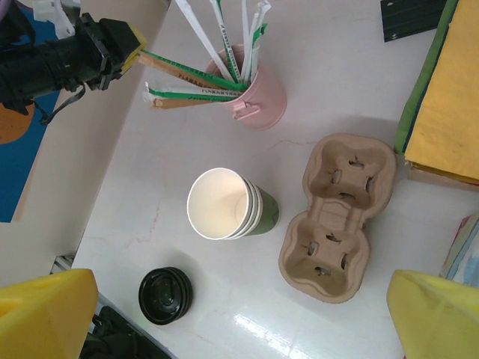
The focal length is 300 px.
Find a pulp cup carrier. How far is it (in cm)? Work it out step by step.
Location: (337, 217)
Endpoints: (309, 295), (364, 136)
Apparent size = √((364 - 309)² + (295 - 136)²) = 168 px
True size ≈ 21.0 cm
Depth = focal length · true size / apparent size = 300 · 21.0 / 168 = 37.5 cm
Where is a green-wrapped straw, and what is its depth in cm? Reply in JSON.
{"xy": [180, 67], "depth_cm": 42.8}
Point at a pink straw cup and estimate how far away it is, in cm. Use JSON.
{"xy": [258, 93], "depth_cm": 42.0}
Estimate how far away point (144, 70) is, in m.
0.70
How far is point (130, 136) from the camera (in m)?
0.68
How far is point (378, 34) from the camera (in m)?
0.45
